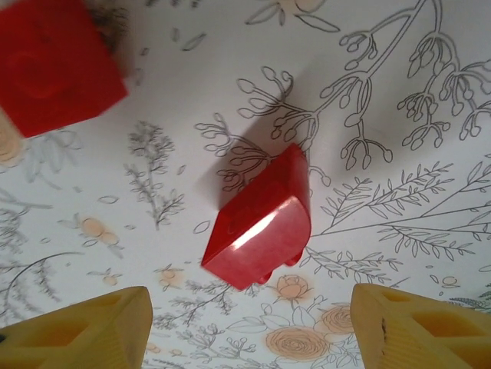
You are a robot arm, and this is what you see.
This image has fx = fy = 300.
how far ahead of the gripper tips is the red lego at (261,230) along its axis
Around 1.0 centimeters
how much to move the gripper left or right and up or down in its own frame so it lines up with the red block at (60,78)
Left: 5.4 centimeters / up: 6.3 centimeters
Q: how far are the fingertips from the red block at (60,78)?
Around 8.5 centimeters
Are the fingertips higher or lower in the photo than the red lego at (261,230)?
Lower
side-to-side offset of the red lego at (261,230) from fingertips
Right: 0.3 centimeters
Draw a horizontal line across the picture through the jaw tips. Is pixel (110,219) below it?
No
